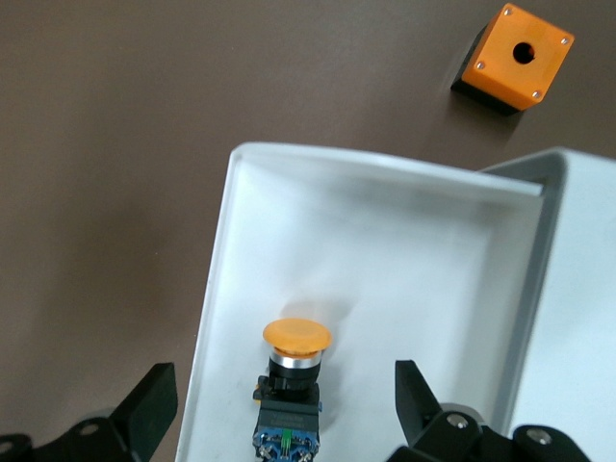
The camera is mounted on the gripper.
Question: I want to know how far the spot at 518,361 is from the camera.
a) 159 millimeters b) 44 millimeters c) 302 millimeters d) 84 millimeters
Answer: a

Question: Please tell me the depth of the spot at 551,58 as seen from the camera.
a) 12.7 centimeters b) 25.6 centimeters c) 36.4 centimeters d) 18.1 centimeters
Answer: c

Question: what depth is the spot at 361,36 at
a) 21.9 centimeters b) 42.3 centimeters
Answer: b

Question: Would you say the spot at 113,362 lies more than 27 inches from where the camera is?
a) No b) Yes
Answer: a

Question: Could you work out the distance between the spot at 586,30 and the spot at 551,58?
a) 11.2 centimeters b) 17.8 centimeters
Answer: a

